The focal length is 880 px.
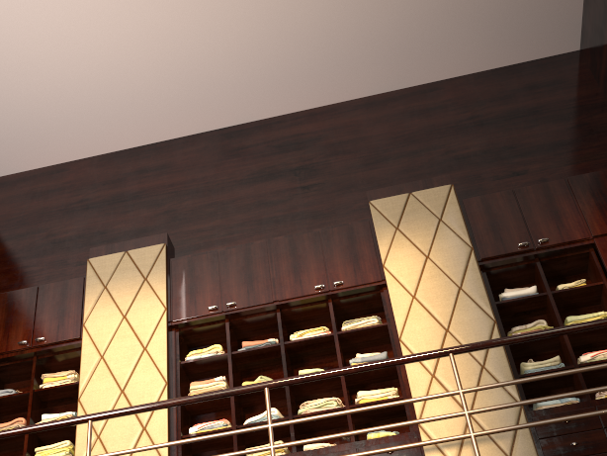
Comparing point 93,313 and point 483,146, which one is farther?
point 483,146

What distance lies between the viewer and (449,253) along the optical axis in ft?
19.1

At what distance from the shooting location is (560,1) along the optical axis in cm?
700

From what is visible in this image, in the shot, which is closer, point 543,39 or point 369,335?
point 369,335

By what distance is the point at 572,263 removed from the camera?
232 inches

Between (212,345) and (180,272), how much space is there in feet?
1.85

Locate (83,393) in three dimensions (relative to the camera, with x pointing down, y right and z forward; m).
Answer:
(1.07, -1.43, 5.63)

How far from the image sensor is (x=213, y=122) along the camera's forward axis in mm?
7514

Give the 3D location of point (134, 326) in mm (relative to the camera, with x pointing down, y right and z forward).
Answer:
(670, -1143, 5900)

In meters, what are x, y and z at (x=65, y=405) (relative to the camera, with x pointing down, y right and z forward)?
(1.23, -1.66, 6.04)

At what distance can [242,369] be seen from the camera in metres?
5.95

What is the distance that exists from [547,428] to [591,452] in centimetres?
26

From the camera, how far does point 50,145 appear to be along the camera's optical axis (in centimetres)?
750

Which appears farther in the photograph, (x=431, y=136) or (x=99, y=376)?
(x=431, y=136)

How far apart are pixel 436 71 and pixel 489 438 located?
3467 millimetres

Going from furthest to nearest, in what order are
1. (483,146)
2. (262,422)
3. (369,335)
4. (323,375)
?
(483,146), (369,335), (262,422), (323,375)

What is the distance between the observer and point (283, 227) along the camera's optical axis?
673 cm

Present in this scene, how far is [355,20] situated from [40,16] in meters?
2.42

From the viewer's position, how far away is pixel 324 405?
5.46 metres

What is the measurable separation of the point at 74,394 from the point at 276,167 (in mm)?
2431

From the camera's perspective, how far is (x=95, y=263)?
633 cm

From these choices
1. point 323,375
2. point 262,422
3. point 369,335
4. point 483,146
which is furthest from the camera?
point 483,146

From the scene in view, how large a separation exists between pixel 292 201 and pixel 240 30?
1.40 meters
